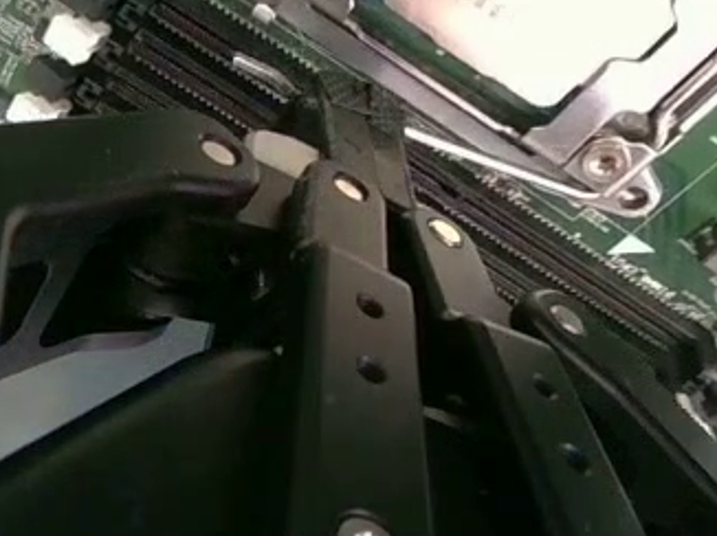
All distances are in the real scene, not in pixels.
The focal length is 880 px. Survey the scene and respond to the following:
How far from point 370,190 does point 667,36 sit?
0.06m

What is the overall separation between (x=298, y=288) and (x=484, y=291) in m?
0.03

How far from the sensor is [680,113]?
158mm

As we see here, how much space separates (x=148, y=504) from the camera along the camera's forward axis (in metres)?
0.07

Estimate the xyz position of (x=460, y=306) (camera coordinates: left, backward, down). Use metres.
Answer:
(-0.012, -0.110, 0.005)

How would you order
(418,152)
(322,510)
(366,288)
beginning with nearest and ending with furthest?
(322,510), (366,288), (418,152)

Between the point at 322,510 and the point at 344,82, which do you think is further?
the point at 344,82

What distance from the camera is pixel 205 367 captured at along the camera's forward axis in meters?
0.08

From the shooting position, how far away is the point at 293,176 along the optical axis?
0.406ft

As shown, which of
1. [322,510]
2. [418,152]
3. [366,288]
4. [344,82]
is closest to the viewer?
[322,510]

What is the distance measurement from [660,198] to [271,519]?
130 millimetres

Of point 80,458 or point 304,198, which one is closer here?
point 80,458

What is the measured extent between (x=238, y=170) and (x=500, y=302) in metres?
0.04

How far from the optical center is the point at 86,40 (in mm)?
150

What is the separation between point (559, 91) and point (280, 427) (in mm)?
99

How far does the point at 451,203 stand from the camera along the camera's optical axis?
0.18m

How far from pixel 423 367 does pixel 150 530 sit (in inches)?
1.96

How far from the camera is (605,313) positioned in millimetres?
191

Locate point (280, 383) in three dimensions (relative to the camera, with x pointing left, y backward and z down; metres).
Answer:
(0.007, -0.083, 0.011)

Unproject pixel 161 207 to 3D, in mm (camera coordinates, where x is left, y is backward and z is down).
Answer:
(23, -99, -7)

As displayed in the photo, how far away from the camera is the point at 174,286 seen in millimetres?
108

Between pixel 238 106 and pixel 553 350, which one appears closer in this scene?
pixel 553 350

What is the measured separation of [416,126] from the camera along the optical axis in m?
0.17
